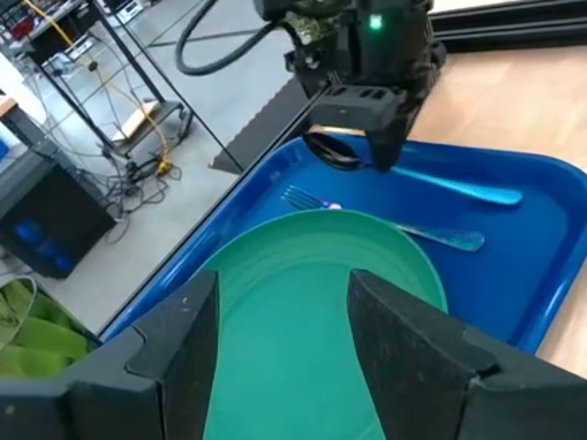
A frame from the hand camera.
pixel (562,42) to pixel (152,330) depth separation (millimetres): 419
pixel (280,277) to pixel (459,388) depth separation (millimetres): 355
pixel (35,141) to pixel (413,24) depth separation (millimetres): 1913
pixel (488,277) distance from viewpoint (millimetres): 346
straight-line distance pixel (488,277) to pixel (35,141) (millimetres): 2493
